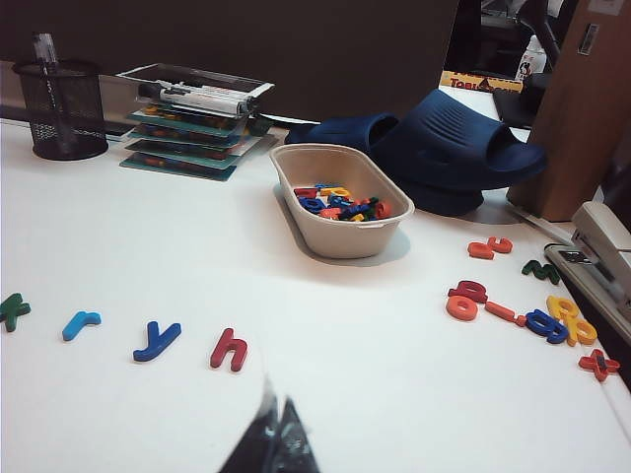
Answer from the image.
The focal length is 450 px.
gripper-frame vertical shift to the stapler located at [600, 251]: Down: 5.5 inches
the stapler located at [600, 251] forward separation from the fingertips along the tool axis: 10.8 inches
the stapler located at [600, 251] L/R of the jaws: Right
